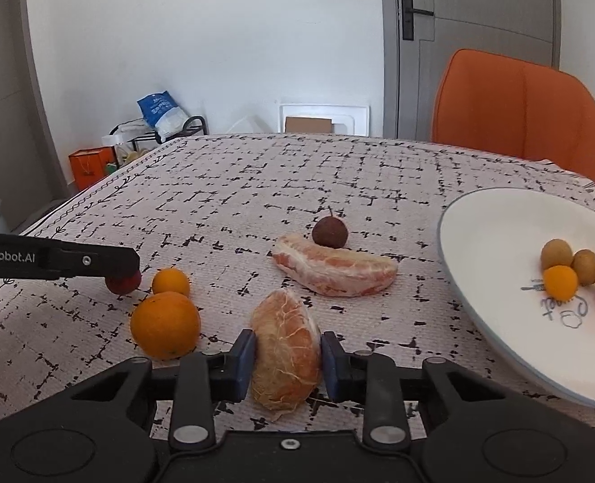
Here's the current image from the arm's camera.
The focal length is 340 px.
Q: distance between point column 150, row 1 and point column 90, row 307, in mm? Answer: 2066 mm
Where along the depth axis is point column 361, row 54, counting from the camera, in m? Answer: 1.427 m
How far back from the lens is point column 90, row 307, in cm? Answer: 20.7 cm
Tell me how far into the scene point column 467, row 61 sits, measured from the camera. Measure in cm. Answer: 57.1 cm
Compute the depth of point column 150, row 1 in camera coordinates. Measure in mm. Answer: 1469 mm
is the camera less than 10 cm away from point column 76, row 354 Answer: No
